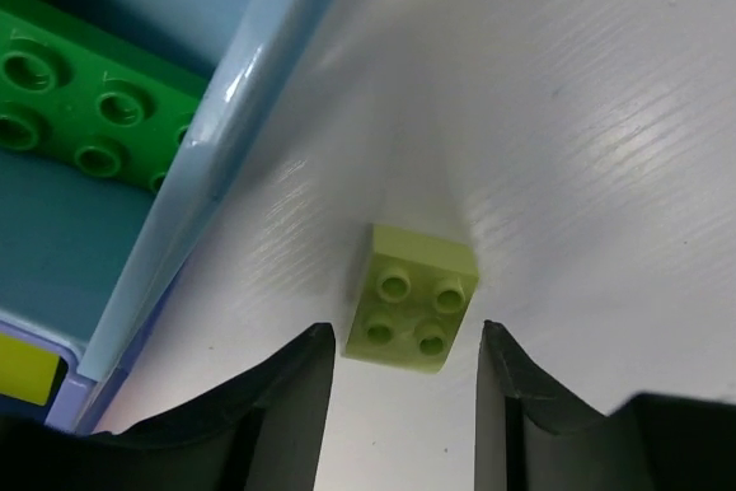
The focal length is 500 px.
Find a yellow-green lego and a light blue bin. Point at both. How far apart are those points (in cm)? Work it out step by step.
Yellow-green lego: pixel (420, 286), depth ≈ 14.6 cm
Light blue bin: pixel (94, 251), depth ≈ 10.3 cm
Difference in the image plane ≈ 6.9 cm
Depth difference = 14.6 - 10.3 = 4.3 cm
Total distance = sqrt(difference in the image plane^2 + depth difference^2) = sqrt(6.9^2 + 4.3^2) = 8.1 cm
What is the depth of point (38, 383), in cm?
13.3
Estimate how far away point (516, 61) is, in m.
0.13
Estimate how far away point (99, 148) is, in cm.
11.0
